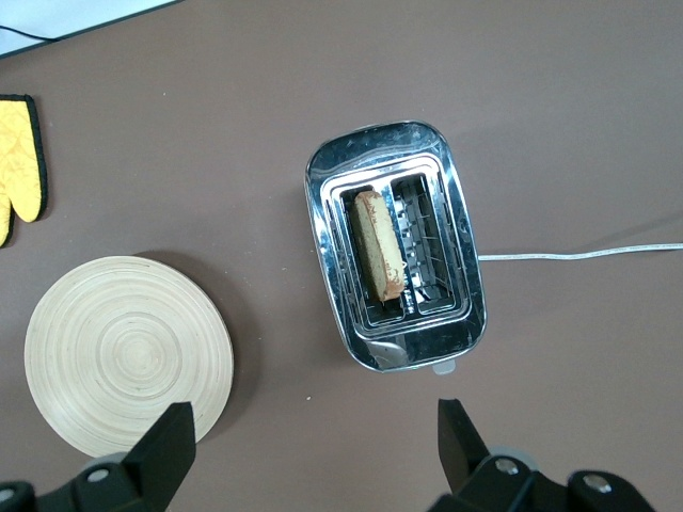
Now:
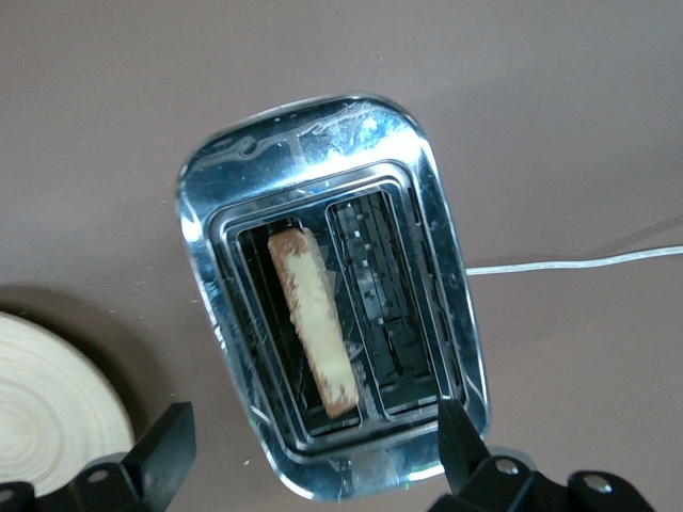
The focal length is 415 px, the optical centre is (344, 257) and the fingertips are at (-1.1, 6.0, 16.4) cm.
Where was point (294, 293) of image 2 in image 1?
[373, 215]
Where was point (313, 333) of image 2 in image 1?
[383, 237]
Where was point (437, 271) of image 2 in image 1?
[453, 222]
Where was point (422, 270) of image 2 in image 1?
[444, 220]
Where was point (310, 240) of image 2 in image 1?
[380, 196]
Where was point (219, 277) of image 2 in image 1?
[326, 218]
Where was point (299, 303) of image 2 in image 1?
[376, 220]
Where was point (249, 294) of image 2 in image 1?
[342, 230]
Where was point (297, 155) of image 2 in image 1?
[375, 150]
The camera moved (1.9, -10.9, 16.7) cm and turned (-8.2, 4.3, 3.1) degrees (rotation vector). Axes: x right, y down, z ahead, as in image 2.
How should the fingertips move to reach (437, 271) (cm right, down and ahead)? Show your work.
Match in image 1: (453, 222)
Lens distortion: small
Without the rotation = (453, 222) rotated by (8.2, -4.3, -3.1) degrees = (419, 157)
Disparity in y = 157 − 271 = -114 px
Pixels from centre = 157 − 257 = -100 px
Depth = (focal length × move down − pixels from centre × move ahead) / disparity = (415 × (-10.9) − (-100) × 16.7) / (-114) = (-4523.5 − (-1670)) / (-114) = -2853.5 / (-114) = 25.0 cm
Right of the camera = (x − centre x) × depth / focal length = (437 − 344) × 25.0 / 415 = 5.6 cm
Down from the camera = (y − centre y) × depth / focal length = (271 − 257) × 25.0 / 415 = 0.8 cm
From the fingertips = (right, down, depth) − fingertips = (5.6, 0.8, 25.0) − (-1.1, 6.0, 16.4) = (6.7, -5.2, 8.6) cm
Between the fingers? no
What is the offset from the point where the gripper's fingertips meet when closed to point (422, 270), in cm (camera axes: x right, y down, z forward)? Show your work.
Match in image 1: (444, 220)
Lens distortion: small
Without the rotation = (444, 220) rotated by (8.2, -4.3, -3.1) degrees = (410, 155)
Disparity in y = 155 − 270 = -115 px
Pixels from centre = 155 − 257 = -102 px
Depth = (focal length × move down − pixels from centre × move ahead) / disparity = (415 × (-10.9) − (-102) × 16.7) / (-115) = (-4523.5 − (-1703.4)) / (-115) = -2820.1 / (-115) = 24.5 cm
Right of the camera = (x − centre x) × depth / focal length = (422 − 344) × 24.5 / 415 = 4.6 cm
Down from the camera = (y − centre y) × depth / focal length = (270 − 257) × 24.5 / 415 = 0.8 cm
From the fingertips = (right, down, depth) − fingertips = (4.6, 0.8, 24.5) − (-1.1, 6.0, 16.4) = (5.7, -5.2, 8.1) cm
Between the fingers? no
